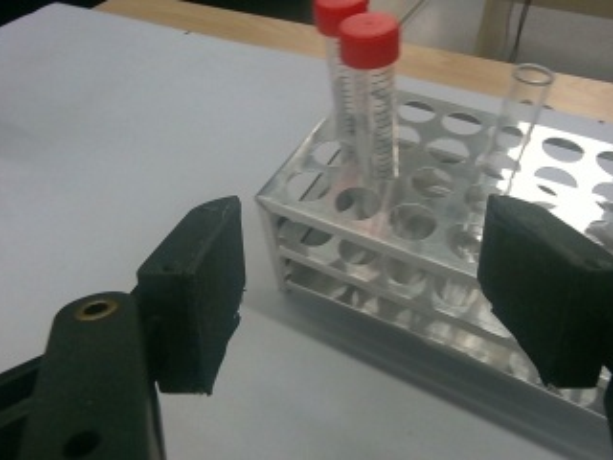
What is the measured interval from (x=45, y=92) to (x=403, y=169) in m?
0.354

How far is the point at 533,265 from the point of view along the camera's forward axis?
79mm

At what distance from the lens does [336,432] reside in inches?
7.14

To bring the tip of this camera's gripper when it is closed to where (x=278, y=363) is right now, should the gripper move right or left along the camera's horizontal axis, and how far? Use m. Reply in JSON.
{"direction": "left", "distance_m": 0.029}

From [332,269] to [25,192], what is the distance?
238mm

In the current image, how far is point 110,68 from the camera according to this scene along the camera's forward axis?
1.330 ft

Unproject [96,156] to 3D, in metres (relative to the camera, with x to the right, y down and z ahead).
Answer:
(-0.155, -0.055, 0.319)

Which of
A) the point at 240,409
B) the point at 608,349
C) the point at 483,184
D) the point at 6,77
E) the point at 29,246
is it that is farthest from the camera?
the point at 6,77

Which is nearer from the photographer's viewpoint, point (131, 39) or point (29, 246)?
point (29, 246)

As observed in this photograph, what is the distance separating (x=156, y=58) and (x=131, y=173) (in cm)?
16.7

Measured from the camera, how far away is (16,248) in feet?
0.870

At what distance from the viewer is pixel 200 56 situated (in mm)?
410

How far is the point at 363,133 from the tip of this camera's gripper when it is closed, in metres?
0.069

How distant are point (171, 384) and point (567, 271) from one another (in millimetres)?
74

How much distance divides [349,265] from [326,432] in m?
0.074

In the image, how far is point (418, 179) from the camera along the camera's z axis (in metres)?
0.175

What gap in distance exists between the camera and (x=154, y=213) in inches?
10.85

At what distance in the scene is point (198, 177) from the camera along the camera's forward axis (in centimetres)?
29.6

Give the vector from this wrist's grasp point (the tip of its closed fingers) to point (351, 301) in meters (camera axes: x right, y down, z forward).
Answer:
(0.006, 0.029, 0.093)

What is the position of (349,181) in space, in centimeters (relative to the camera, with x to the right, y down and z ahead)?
(1.9, -2.1, 17.8)

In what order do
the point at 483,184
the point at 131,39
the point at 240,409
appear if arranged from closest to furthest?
the point at 483,184 < the point at 240,409 < the point at 131,39

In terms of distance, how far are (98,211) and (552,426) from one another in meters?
0.283

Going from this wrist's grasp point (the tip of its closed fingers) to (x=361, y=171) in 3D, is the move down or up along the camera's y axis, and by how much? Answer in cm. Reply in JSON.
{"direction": "up", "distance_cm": 3.1}

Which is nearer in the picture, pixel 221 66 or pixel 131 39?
pixel 221 66

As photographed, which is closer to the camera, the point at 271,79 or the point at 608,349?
the point at 608,349

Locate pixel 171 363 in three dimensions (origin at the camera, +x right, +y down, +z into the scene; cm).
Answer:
(-2.4, 2.4, 7.7)

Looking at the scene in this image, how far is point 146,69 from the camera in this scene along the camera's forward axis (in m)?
0.400
